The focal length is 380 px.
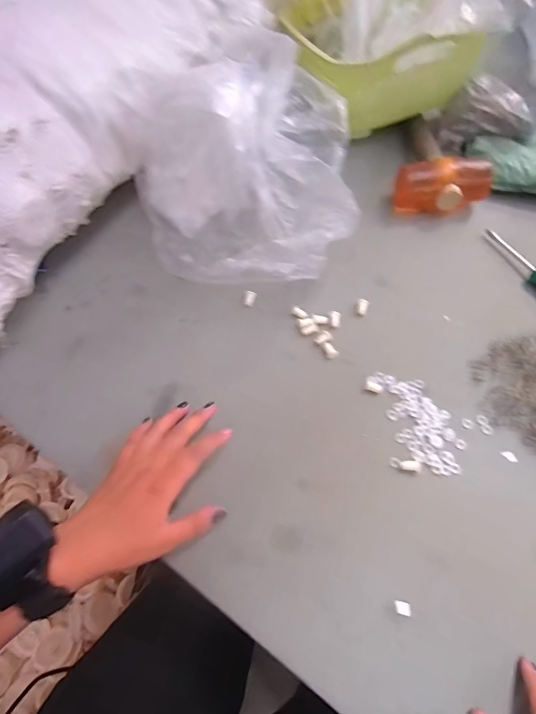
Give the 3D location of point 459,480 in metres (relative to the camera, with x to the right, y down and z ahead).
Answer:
(0.175, 0.113, 0.349)

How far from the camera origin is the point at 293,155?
41.6cm

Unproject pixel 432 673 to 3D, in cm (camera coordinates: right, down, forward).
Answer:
(12.4, 23.9, 28.8)

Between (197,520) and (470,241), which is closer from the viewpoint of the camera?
(197,520)

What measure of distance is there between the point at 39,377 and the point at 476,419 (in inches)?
17.61

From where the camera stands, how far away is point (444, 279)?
0.455 metres

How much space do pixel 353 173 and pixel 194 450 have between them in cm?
41.2

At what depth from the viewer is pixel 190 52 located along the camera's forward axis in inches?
17.57

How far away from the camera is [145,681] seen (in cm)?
42.7

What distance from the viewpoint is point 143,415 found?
37.4cm

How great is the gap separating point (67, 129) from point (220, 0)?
0.265 metres

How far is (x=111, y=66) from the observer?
1.282 feet

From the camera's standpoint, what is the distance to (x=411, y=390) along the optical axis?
38.6 centimetres

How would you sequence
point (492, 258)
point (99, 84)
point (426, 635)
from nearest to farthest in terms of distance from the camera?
1. point (426, 635)
2. point (99, 84)
3. point (492, 258)

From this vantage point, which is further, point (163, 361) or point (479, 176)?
point (479, 176)

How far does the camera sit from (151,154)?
44.5 centimetres

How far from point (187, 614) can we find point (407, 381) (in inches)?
15.20

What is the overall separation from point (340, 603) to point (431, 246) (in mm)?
403

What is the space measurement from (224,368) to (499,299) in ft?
1.055

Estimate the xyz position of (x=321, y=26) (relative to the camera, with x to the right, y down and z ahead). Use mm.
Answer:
(75, -460, 532)

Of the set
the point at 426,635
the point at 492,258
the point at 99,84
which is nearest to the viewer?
the point at 426,635

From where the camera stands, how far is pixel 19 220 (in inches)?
14.18

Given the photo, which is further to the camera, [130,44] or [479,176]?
[479,176]
